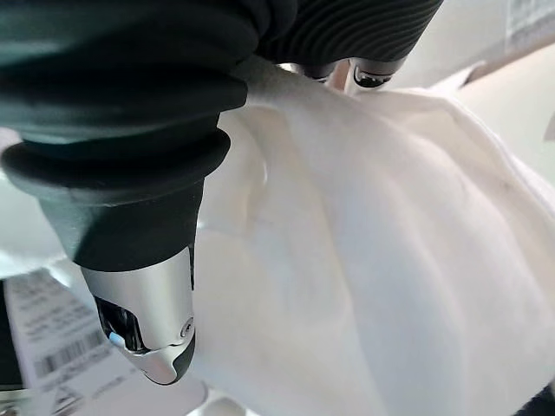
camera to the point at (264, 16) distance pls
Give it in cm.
Roughly 6.1 cm.
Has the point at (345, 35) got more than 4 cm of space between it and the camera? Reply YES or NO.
YES
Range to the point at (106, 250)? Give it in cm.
Close to 7.6 cm.
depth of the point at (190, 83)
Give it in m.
Estimated at 0.056 m.
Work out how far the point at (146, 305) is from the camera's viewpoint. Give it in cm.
It's 8.9 cm away.
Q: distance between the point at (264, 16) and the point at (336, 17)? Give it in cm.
Best guess: 3.7 cm.
